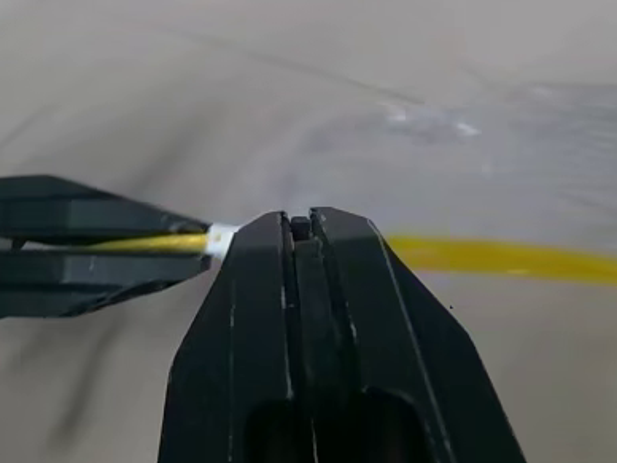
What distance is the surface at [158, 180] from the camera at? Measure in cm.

approx. 27.5 cm

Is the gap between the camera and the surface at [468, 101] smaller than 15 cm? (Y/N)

N

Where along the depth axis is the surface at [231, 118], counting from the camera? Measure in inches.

approx. 11.3 in

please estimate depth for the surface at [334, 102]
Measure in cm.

approx. 27.4 cm

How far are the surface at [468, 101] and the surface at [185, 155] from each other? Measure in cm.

approx. 12.3 cm

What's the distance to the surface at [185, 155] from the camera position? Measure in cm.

approx. 28.0 cm

